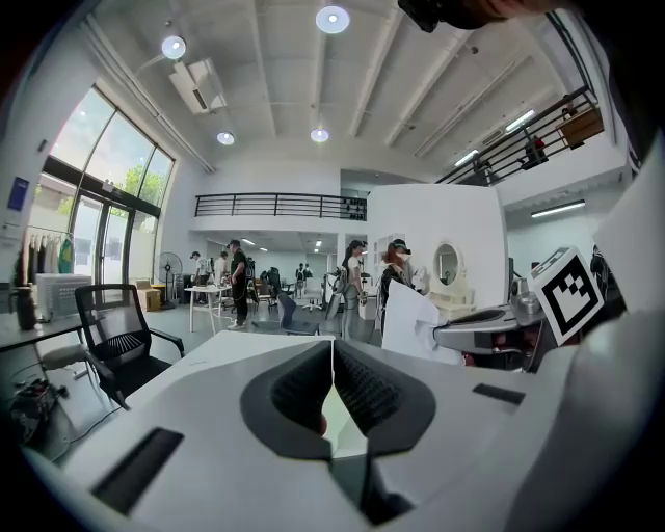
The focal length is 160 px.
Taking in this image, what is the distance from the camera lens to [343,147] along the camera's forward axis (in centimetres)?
556.8

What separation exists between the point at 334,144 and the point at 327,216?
3.13 metres

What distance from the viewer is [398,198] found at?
351.7cm

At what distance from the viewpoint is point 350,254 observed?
2.54 m

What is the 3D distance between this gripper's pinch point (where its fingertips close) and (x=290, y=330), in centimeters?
196.6

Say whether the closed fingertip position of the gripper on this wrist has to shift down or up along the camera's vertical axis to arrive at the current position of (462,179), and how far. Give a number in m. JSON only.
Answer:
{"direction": "up", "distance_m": 2.485}

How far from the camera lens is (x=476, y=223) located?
163.9cm

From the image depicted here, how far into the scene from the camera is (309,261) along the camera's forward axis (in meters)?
7.56

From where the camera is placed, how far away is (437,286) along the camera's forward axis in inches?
89.83

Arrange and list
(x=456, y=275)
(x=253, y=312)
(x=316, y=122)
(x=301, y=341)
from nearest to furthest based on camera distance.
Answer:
(x=301, y=341)
(x=456, y=275)
(x=253, y=312)
(x=316, y=122)

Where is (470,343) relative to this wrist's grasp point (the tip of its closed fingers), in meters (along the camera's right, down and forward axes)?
(0.140, 0.034, 0.015)

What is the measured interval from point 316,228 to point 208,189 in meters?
4.61

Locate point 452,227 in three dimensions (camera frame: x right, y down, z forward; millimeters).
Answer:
(1850, -538, 2040)

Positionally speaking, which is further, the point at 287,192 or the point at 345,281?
the point at 287,192

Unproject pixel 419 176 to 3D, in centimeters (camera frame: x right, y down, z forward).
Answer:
(389.1, -383.7, 597.5)

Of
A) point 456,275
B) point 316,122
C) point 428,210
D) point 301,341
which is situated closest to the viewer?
point 301,341

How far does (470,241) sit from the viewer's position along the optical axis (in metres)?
1.75

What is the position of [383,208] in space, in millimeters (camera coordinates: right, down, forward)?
(1481, -1533, 4228)

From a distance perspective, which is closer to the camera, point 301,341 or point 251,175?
point 301,341

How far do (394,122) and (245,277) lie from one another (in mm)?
6943

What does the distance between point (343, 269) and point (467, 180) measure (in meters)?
4.49

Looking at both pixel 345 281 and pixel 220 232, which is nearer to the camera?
pixel 345 281

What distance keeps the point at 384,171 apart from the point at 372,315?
5575 mm

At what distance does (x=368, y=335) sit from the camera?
298.7 centimetres

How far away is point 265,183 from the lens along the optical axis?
5.20 metres

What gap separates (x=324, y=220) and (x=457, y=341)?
18.090 feet

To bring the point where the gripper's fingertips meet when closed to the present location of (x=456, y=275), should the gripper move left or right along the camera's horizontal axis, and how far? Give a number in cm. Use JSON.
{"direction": "right", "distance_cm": 179.0}
